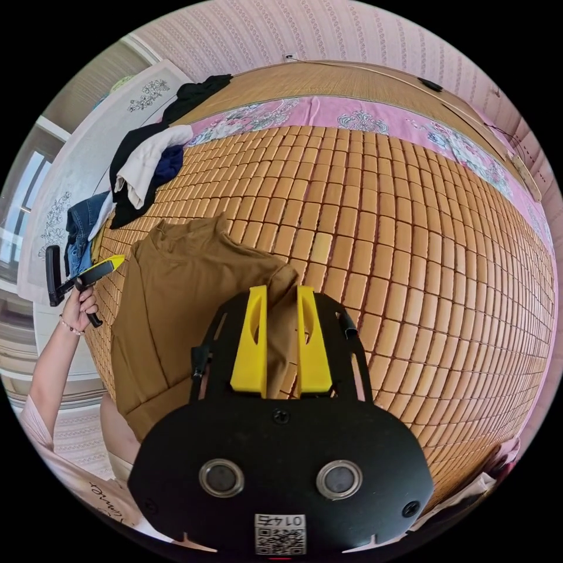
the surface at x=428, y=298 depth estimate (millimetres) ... 146
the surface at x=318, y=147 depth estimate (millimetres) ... 215
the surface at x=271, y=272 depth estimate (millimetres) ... 193
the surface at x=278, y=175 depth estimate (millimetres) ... 223
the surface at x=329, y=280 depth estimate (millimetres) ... 180
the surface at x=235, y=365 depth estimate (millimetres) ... 65
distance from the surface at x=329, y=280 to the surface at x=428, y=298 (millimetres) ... 125
